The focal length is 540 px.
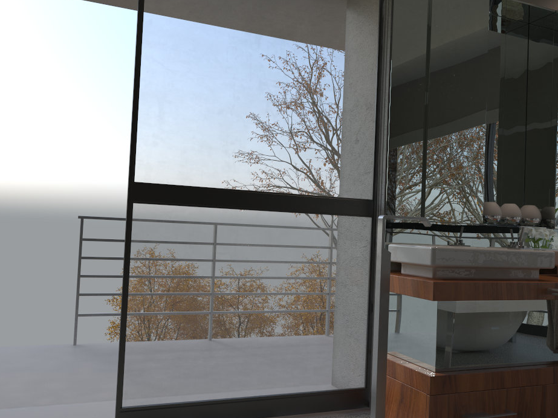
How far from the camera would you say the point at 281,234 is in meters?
4.66

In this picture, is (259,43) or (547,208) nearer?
(547,208)

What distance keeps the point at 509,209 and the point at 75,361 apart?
112 inches

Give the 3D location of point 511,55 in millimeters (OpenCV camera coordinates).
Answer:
(1472, -969, 3379)

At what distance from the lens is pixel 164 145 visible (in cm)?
493

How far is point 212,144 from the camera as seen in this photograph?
4.90 metres

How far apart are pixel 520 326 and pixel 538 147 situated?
131 cm

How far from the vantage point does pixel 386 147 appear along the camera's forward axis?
2771 mm

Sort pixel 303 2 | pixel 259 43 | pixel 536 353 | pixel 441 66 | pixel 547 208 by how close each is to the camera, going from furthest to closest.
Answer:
pixel 303 2, pixel 259 43, pixel 547 208, pixel 441 66, pixel 536 353

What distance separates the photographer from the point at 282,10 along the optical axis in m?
8.01

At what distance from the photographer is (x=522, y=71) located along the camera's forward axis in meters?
3.41

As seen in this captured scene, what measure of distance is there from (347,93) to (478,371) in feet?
18.1

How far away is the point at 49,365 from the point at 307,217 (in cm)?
240

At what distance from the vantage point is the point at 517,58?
3395 millimetres

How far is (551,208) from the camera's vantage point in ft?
10.5

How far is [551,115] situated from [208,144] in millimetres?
2815

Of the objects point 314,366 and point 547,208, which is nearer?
point 547,208

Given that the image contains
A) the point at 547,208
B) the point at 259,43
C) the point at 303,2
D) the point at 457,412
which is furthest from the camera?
the point at 303,2

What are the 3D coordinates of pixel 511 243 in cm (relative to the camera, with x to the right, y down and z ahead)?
(133, 20, 305)

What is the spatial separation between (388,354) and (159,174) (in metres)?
2.92

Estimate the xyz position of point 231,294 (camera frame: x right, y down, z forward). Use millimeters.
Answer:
(-710, 1288, 8070)

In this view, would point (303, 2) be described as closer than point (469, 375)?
No

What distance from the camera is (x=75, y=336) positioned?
154 inches
